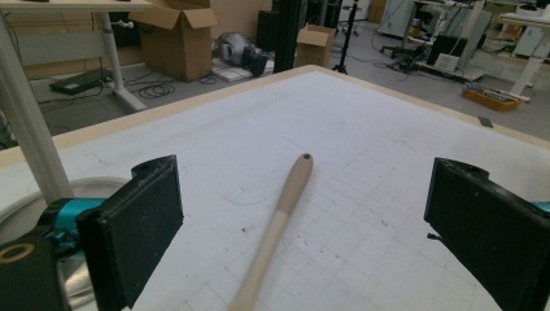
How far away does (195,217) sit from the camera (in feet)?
0.898

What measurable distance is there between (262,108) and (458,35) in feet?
12.097

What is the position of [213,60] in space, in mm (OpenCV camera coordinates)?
(-558, -866, 2576)

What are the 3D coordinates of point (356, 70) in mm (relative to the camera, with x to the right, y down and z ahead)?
(899, -921, 3078)

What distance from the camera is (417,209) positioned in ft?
1.040

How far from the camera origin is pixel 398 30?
4.625m

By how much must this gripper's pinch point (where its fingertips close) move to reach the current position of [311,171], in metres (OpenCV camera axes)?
(0.037, 0.015, 0.244)

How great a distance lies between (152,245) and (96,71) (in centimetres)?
253.5

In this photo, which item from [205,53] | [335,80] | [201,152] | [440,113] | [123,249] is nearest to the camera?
[123,249]

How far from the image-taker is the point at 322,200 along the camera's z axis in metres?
0.313

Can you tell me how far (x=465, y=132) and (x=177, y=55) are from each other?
2.139 meters

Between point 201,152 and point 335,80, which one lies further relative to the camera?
point 335,80

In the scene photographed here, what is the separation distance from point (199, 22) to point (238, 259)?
2145mm

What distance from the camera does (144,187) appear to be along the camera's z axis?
71 mm

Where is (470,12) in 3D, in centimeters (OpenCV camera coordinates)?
(225.2, -163.6, 320.0)

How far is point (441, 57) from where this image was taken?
3158 millimetres

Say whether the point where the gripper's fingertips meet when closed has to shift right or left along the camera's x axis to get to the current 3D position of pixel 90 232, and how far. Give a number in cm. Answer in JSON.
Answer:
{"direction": "left", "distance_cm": 4.7}

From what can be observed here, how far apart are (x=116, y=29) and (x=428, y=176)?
2.568 meters

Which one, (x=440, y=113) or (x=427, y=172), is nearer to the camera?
(x=427, y=172)

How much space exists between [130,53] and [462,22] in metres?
3.603

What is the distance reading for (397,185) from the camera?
0.350 metres

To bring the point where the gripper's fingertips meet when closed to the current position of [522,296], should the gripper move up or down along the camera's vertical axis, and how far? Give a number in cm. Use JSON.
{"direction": "down", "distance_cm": 2.4}

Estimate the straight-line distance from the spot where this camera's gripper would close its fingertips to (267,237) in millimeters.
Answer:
156

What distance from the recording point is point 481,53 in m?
3.616

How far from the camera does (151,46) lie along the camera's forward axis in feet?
7.501

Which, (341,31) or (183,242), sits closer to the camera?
(183,242)

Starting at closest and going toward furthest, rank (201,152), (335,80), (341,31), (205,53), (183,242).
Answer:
(183,242) → (201,152) → (335,80) → (205,53) → (341,31)
